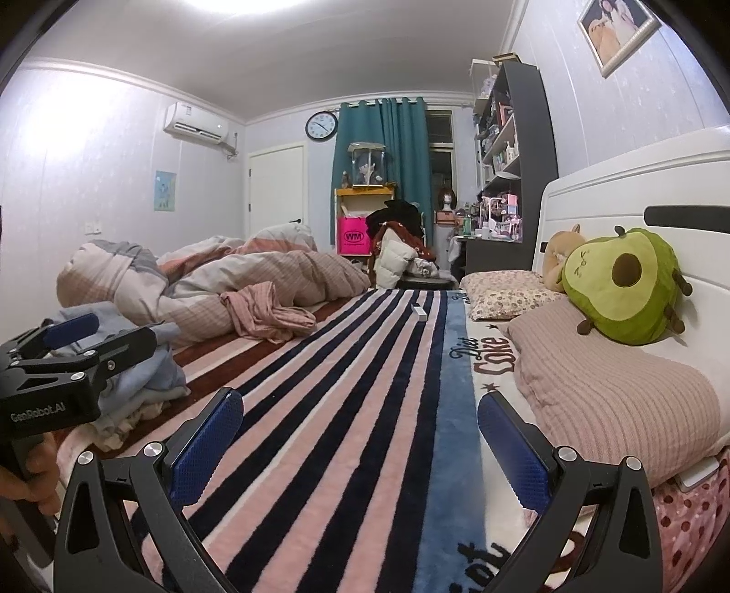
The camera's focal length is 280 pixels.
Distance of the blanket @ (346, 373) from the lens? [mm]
Approximately 588 millimetres.
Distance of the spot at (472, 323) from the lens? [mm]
Approximately 869 millimetres.
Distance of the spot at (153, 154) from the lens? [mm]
Approximately 1891 millimetres.
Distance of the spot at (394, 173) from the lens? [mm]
Approximately 2806 millimetres.
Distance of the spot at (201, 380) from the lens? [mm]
Approximately 510 millimetres.
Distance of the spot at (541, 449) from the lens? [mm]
Approximately 69 millimetres.
